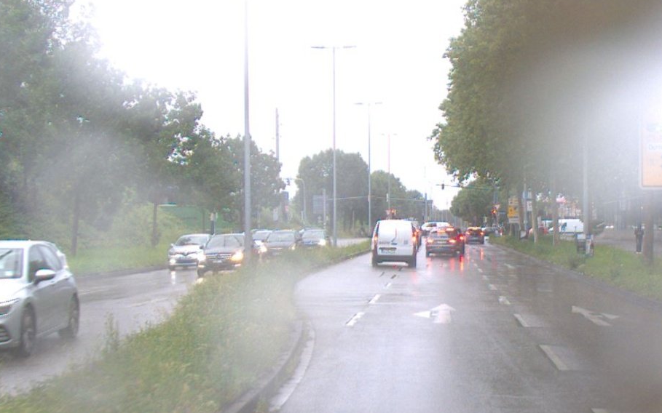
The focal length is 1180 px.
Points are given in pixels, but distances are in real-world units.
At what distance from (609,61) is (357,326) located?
60.5ft

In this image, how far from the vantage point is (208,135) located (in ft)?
225

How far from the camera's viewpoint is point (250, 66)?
3276 cm

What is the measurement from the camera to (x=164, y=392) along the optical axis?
26.7ft

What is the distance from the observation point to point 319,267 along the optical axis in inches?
1674

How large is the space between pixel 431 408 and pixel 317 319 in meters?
9.99

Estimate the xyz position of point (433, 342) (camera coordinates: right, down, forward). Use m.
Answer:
(1.44, 1.82, 16.46)

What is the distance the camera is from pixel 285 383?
11693 millimetres

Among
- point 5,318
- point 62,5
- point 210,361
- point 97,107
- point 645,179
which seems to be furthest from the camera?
point 62,5

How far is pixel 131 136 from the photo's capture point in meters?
53.1

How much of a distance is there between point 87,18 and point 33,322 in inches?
2118

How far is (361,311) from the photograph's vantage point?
22186 millimetres

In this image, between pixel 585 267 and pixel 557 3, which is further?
pixel 585 267

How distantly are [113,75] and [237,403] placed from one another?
46514 mm

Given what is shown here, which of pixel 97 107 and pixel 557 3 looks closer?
pixel 557 3

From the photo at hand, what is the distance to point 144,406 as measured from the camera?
7345 millimetres

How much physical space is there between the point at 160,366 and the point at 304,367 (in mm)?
4304

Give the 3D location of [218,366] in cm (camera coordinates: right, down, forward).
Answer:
(-92, 126, 983)

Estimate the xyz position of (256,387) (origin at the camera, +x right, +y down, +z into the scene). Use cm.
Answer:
(-65, 153, 1052)

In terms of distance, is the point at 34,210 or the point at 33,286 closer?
the point at 33,286

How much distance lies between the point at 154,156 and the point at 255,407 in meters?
45.7

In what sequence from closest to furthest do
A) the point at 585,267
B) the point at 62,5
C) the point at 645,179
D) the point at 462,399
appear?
the point at 462,399 < the point at 645,179 < the point at 585,267 < the point at 62,5

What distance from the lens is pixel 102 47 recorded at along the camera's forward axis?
68.0 m
